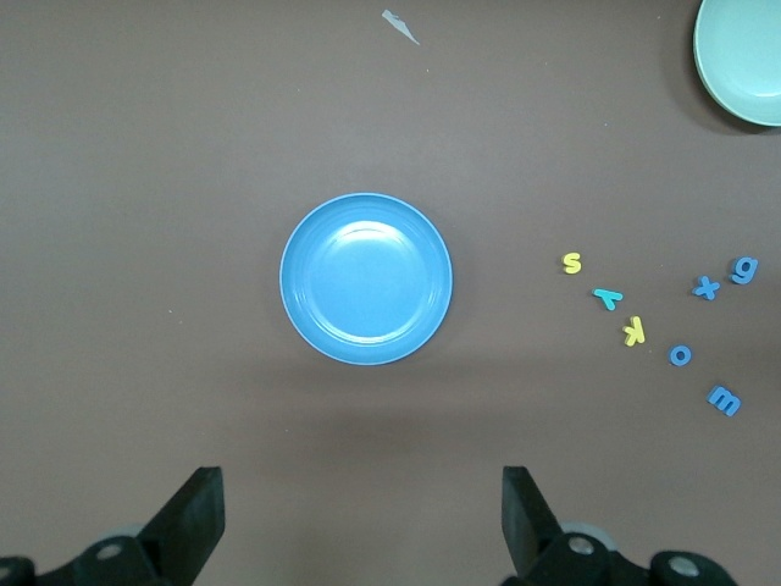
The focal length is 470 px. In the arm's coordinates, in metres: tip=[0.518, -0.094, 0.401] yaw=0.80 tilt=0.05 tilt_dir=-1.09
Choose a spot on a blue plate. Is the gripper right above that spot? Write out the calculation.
Blue plate: at (367, 278)
Where the gripper would land: (390, 306)
Offset right in the picture ≈ -0.026 m
Offset up in the picture ≈ 0.032 m
Picture right, in the arm's axes = (cos(yaw), sin(yaw)) = (cos(0.80), sin(0.80)) = (0.697, 0.717)
Picture up, in the arm's axes = (-sin(yaw), cos(yaw)) = (-0.717, 0.697)
Move = offset right * picture right + offset up * picture up = -0.026 * (0.697, 0.717) + 0.032 * (-0.717, 0.697) = (-0.041, 0.004) m
New position = tip + move = (0.518, -0.094) + (-0.041, 0.004) = (0.477, -0.090) m
Length of the move = sqrt((-0.041)^2 + 0.004^2) = 0.041 m
Lined up (within 0.02 m)? 0.041 >= 0.02, so no
